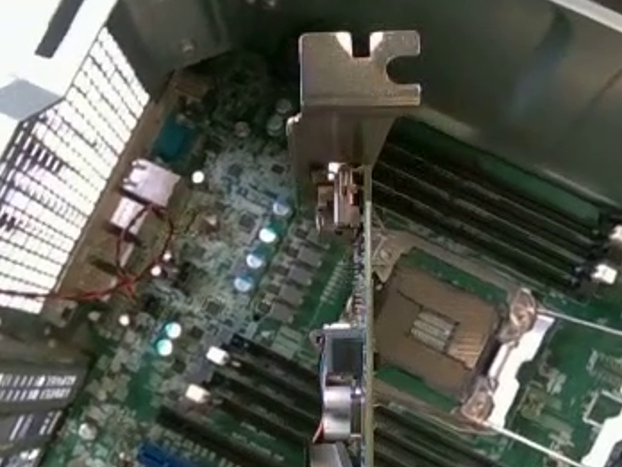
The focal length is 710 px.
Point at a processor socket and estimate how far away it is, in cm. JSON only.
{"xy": [435, 330], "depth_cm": 34.0}
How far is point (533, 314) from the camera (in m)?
0.332
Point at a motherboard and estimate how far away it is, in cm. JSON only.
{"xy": [549, 331], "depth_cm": 33.0}
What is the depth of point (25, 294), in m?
0.287
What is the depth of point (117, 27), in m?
0.255
